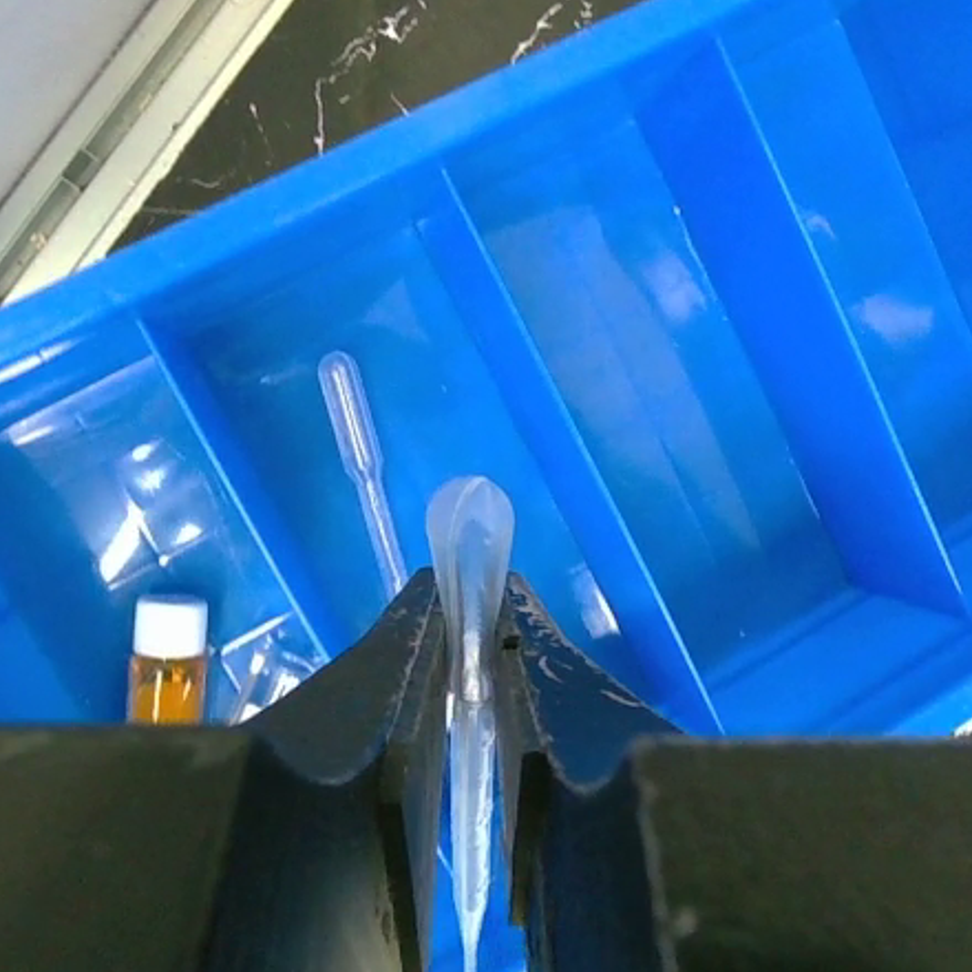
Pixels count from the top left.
Q: If a background remover erased everything farther away than the nearer of the white plastic lid and the plastic pipette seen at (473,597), would the white plastic lid be erased?
A: yes
Q: If the gripper were lined up over the white plastic lid but meant to reach the plastic pipette, which way should it shift in the image, right or left?
A: right
Q: Tapping the white plastic lid on its right edge sends it which way, away from the centre or toward the centre of the image?
A: away from the centre
Q: To make the plastic pipette as far from the camera as the white plastic lid, which way would the plastic pipette need to move, away from the camera or toward the camera?
A: away from the camera
Q: After a pan to centre the blue bin seen at (783,281) that goes twice as far as needed, on which side of centre does the blue bin seen at (783,281) end up, right or left?
A: left
Q: Were the photo reflected across its horizontal midline, where would the blue bin seen at (783,281) end up, right or left?
A: right
